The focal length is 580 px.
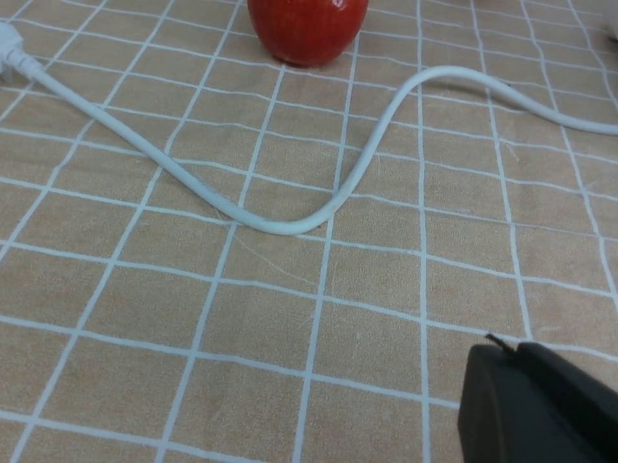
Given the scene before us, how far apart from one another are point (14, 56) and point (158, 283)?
0.556ft

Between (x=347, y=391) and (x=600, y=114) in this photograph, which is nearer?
(x=347, y=391)

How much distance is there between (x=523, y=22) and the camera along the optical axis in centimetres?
50.2

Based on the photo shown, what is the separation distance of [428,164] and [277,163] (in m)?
0.088

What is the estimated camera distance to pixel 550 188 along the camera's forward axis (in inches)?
13.42

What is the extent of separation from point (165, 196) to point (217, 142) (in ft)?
0.173

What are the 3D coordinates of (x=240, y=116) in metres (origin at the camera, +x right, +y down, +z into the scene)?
(-0.040, -0.068, 0.341)

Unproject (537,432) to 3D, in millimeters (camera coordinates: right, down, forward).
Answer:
(32, 28, 83)

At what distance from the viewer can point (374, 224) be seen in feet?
0.960

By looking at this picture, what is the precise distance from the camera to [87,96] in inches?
13.06

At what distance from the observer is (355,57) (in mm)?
412

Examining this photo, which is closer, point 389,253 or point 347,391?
point 347,391

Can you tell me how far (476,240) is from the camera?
29.8cm

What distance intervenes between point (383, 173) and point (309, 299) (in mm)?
104

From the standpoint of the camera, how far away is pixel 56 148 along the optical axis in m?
0.295

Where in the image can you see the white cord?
(279,225)

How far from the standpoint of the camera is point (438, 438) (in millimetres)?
217

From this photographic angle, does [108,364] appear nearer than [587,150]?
Yes
